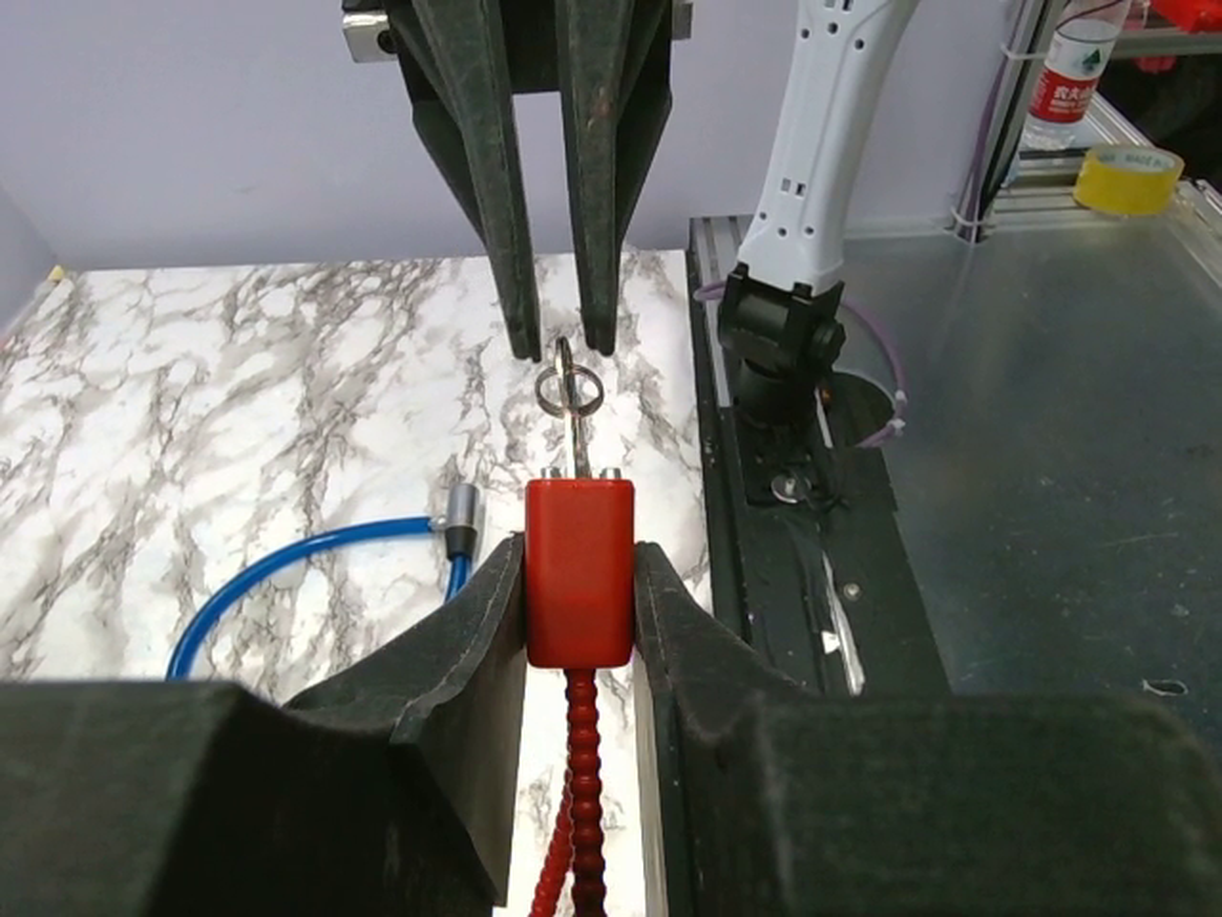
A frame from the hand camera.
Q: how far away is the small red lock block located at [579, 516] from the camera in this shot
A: I'd estimate 120 millimeters.
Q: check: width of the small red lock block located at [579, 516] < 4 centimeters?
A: yes
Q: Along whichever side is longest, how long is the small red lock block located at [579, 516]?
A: 30 millimeters or so.
